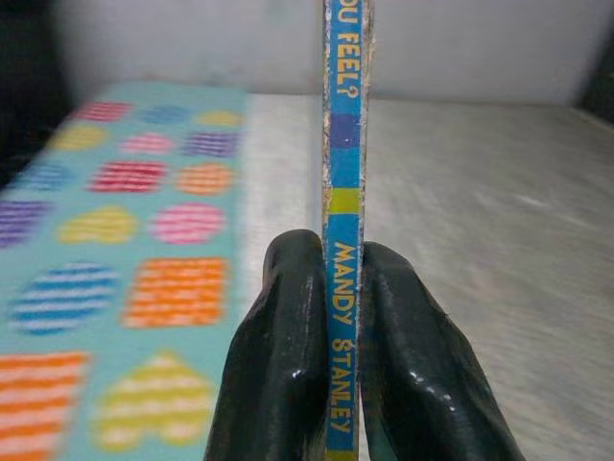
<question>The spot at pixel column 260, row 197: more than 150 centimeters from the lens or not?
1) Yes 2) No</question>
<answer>2)</answer>
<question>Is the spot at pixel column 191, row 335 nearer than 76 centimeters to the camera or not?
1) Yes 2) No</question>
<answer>1)</answer>
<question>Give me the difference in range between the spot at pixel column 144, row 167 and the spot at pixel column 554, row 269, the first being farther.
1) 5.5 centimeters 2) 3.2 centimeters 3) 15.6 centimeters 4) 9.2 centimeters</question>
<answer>3)</answer>
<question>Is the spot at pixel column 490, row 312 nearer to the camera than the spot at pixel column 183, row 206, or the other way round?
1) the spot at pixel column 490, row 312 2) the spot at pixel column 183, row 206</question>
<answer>1)</answer>
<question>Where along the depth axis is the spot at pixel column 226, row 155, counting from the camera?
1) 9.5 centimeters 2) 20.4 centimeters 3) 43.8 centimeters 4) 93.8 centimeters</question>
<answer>4)</answer>
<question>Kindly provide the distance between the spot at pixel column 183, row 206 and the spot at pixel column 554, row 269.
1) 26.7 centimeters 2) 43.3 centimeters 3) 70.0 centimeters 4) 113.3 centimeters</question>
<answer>3)</answer>
